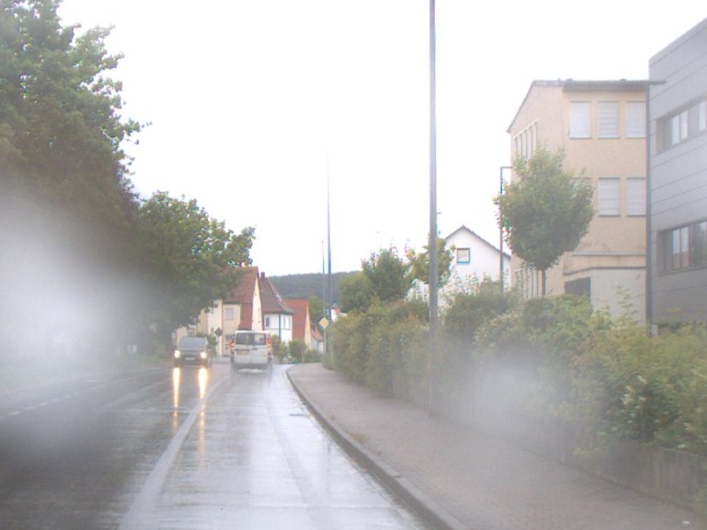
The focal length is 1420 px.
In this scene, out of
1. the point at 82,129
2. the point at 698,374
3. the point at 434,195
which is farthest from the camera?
the point at 82,129

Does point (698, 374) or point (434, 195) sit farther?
point (434, 195)

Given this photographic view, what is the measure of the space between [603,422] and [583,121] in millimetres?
51178

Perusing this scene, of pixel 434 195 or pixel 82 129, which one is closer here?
pixel 434 195

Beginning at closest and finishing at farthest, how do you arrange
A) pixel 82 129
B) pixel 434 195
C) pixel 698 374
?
pixel 698 374, pixel 434 195, pixel 82 129

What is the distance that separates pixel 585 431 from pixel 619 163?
50.5 m

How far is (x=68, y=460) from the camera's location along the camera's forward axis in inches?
2019

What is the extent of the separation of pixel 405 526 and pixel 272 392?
50.4m

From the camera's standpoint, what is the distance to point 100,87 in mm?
37423

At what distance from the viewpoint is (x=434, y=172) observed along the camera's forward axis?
25.8 meters

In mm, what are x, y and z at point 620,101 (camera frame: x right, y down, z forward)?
(11830, -6909, 64776)

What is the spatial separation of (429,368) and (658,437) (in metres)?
15.3

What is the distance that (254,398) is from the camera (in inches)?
2443

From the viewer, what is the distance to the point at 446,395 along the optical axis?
81.8ft

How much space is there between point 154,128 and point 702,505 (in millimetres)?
29376

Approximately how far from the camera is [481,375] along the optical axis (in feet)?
72.2

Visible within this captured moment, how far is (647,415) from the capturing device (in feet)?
43.1

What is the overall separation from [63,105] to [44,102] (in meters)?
0.49

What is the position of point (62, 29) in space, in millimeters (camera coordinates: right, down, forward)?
(-7381, -5708, 35914)

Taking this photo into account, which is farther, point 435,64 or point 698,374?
point 435,64

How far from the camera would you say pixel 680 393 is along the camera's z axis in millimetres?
12702

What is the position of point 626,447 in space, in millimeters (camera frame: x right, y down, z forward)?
(2568, 1648, 13601)

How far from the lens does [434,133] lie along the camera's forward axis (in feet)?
84.7
